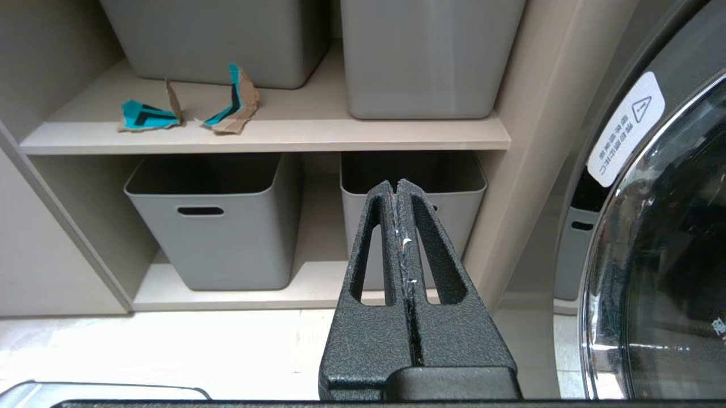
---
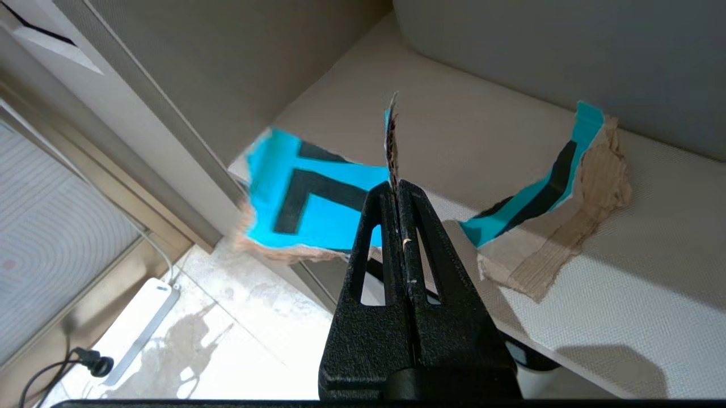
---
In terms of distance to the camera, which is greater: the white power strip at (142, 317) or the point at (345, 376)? the white power strip at (142, 317)
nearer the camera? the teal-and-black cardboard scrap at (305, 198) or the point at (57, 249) the teal-and-black cardboard scrap at (305, 198)
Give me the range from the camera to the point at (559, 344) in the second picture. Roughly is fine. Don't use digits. eight inches
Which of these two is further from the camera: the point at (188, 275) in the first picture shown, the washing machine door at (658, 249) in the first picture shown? the point at (188, 275) in the first picture shown
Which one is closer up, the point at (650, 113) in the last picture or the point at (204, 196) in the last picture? the point at (650, 113) in the last picture
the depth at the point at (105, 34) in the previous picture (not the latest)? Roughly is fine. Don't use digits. twenty-eight inches
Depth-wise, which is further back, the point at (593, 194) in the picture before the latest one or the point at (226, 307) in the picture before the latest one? the point at (226, 307) in the picture before the latest one
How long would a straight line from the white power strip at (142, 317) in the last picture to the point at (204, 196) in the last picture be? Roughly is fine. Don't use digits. twenty-one inches
